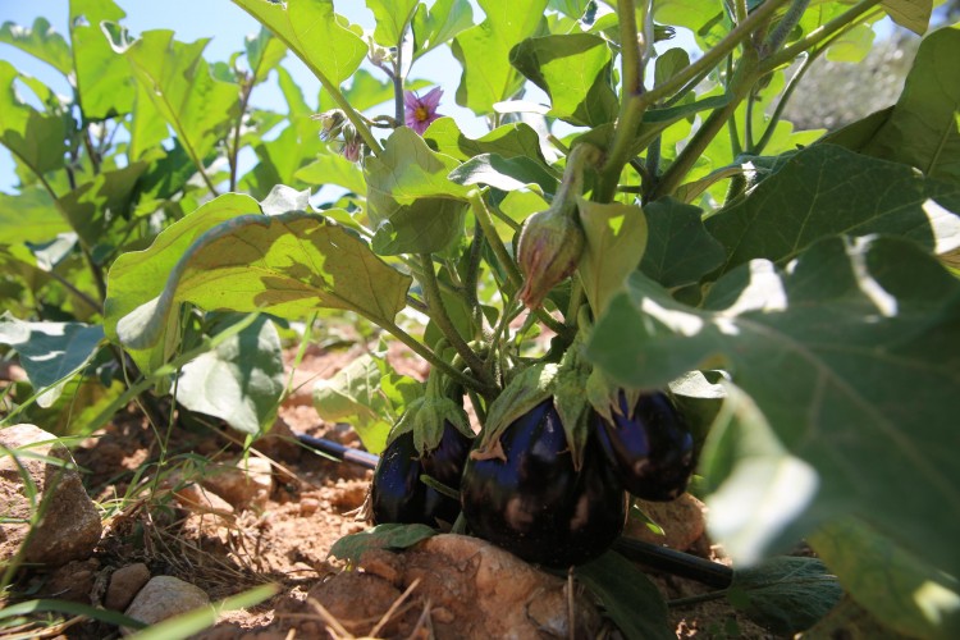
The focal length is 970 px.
the green leaf at (273, 275) vs the flower bud at (548, 252) nearer	The flower bud.
depth order the ripe eggplant at (544, 494) vs the plant stem at (446, 320) - farther	The plant stem.
est. length of the green leaf at (273, 275)	188 mm.
approx. length of the flower bud at (548, 252)	58 mm.
the flower bud at (548, 252) grip opening	32 mm.
the green leaf at (273, 275)–the plant stem at (446, 320) distance	124 mm.
